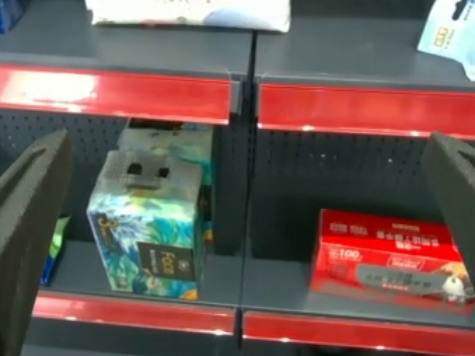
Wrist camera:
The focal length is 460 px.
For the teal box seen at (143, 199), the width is 13.8 centimeters.
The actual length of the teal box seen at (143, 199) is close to 20.3 centimeters.
